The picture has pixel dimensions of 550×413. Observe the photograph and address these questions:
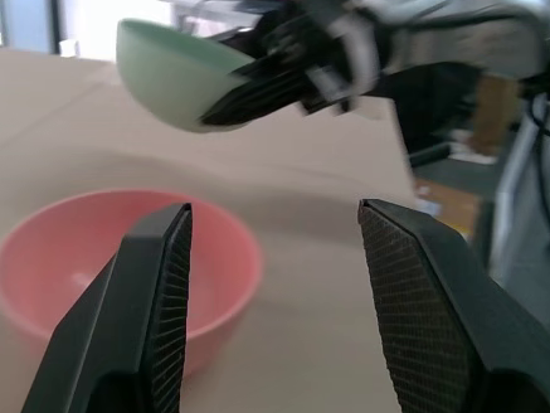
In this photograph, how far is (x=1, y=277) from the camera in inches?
9.66

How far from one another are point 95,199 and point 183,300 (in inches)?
9.93

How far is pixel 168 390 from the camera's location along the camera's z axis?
69 mm

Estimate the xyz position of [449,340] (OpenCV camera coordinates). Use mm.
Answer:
(22, 17, 66)

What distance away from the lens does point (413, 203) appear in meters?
0.453

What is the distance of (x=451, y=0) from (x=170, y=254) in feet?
1.083

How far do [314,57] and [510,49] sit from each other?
144mm

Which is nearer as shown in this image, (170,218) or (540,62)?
(170,218)

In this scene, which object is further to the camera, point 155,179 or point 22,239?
point 155,179

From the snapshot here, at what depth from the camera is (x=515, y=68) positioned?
14.25 inches

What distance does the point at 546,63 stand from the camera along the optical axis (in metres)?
0.364

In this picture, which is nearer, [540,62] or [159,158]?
[540,62]

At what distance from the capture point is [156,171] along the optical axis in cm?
43.6

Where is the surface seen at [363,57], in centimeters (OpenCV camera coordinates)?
(5.5, -9.3, 30.9)

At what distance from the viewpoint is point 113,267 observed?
2.82 inches

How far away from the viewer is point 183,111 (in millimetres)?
334

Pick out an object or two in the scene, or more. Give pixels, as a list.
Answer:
- pink bowl [82,261]
